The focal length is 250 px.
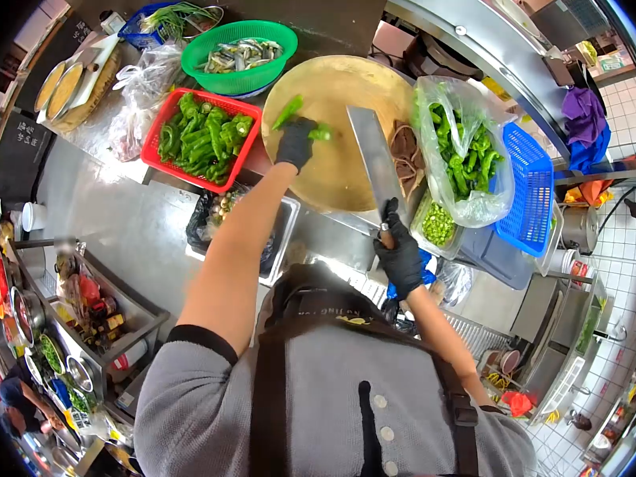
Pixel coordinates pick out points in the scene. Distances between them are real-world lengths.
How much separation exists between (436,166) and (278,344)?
0.46 meters

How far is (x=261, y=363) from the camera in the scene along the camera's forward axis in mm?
194

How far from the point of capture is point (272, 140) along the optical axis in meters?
0.53

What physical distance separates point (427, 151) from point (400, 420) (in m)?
0.50

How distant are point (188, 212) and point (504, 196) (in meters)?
1.53

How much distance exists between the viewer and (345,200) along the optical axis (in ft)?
1.83

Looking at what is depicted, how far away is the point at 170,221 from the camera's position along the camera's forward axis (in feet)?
4.50

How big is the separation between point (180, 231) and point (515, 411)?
2970 millimetres

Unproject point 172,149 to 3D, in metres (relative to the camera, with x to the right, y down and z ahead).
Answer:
(-0.400, -0.244, 0.552)

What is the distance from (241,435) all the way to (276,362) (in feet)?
0.27

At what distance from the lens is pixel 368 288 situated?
1.43m

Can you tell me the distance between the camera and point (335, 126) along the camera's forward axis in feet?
1.75

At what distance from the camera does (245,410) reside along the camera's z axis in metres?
0.14

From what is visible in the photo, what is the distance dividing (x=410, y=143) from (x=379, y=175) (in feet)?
0.56

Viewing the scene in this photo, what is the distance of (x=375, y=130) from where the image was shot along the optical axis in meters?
0.46

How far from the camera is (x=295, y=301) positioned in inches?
20.17

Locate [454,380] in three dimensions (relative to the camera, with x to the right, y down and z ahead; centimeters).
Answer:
(14.4, 15.0, 19.8)

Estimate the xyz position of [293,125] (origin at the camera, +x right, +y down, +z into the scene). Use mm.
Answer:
(-53, -238, 478)
